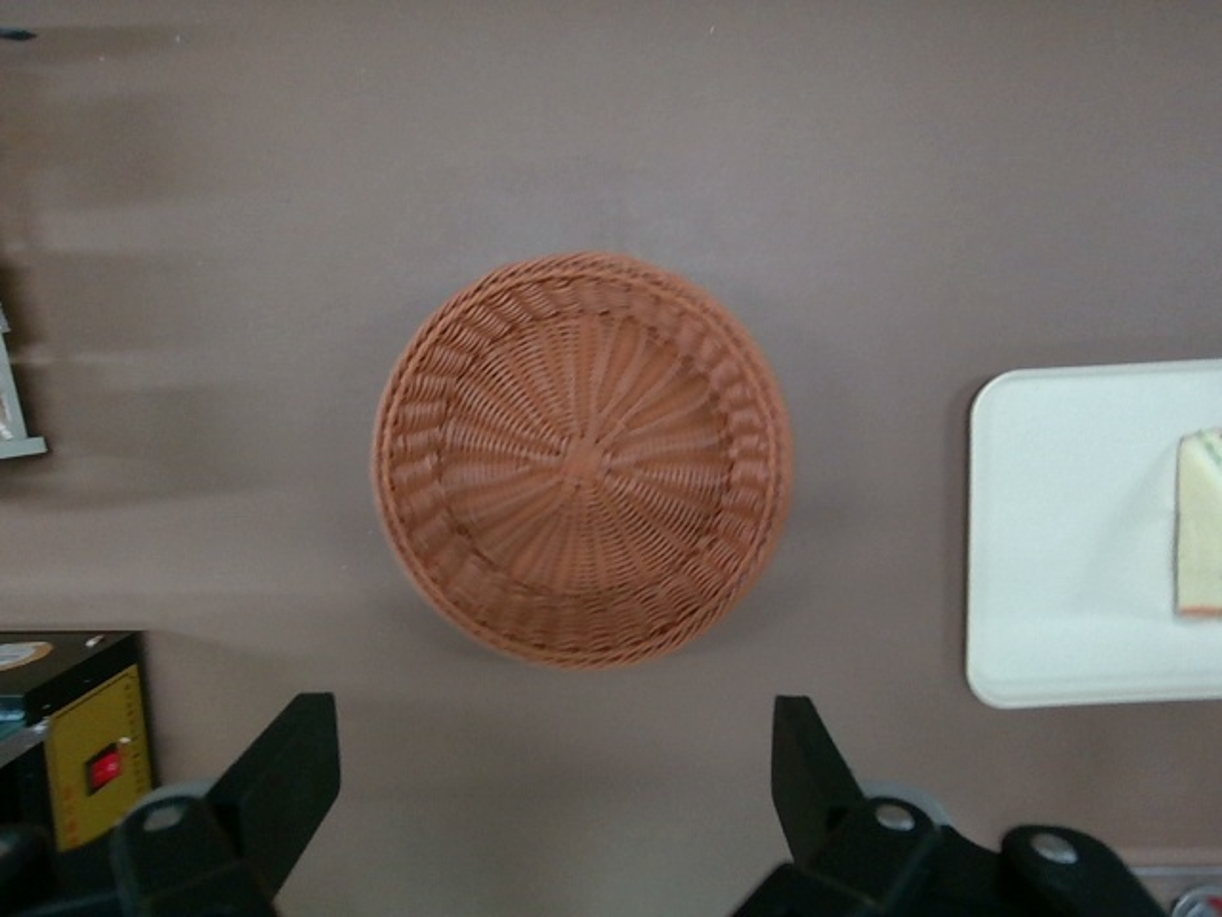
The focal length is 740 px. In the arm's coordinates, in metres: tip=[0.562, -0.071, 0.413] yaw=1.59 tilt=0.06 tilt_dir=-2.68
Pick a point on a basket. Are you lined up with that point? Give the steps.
Basket: at (579, 459)
Spot straight below the gripper: (610, 477)
Offset right in the picture ≈ -0.023 m
Offset up in the picture ≈ 0.013 m
Picture right, in the arm's axes = (cos(yaw), sin(yaw)) = (cos(1.59), sin(1.59)) = (-0.019, 1.000)
Picture up, in the arm's axes = (-sin(yaw), cos(yaw)) = (-1.000, -0.019)
Move = offset right × picture right + offset up × picture up = -0.023 × (-0.019, 1.000) + 0.013 × (-1.000, -0.019) = (-0.013, -0.023) m
Target = tip + move = (0.562, -0.071) + (-0.013, -0.023) = (0.549, -0.094) m
Length of the move = √((-0.013)² + (-0.023)²) = 0.026 m
Lined up (within 0.02 m)? 0.026 ≥ 0.02, so no
